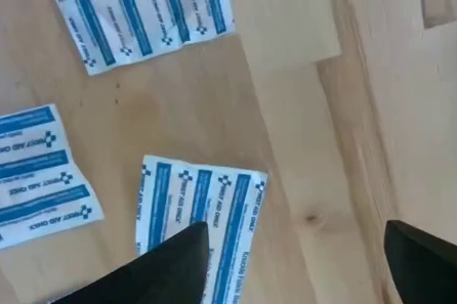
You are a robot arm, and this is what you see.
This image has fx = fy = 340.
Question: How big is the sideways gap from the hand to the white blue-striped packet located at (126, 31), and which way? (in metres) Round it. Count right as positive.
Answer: -0.07

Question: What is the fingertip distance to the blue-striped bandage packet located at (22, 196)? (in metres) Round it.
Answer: 0.12

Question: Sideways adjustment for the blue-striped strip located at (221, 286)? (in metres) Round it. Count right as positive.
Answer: -0.04

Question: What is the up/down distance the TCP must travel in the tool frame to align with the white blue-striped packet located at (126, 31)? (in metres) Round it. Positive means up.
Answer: +0.07

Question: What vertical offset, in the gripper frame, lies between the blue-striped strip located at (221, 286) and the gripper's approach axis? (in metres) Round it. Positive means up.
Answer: -0.05

